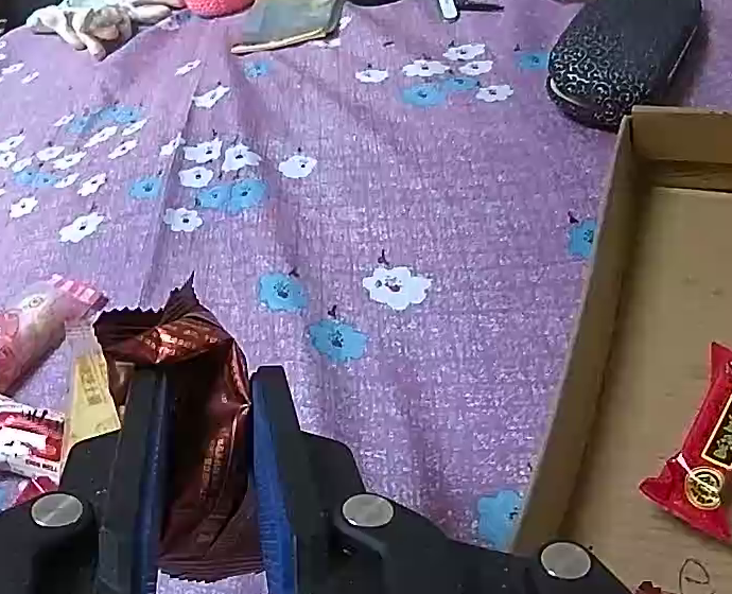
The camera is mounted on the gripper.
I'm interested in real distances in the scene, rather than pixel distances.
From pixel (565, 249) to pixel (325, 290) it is 0.10 m.
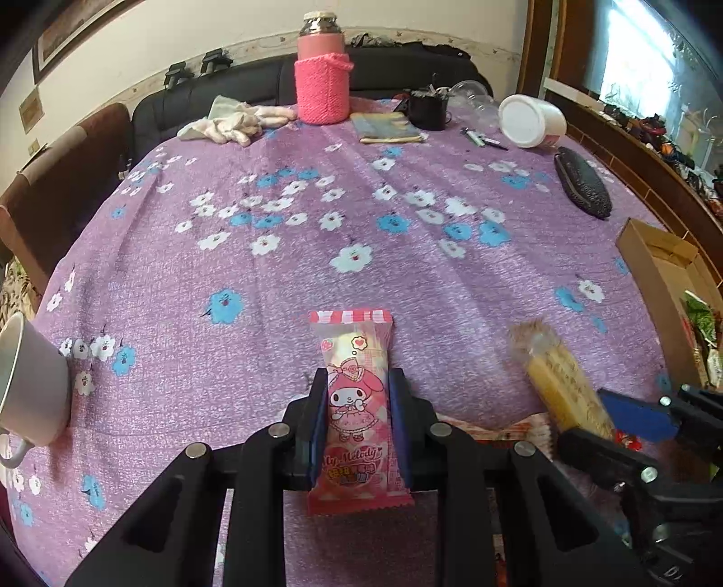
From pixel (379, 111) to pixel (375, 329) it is 0.39 m.
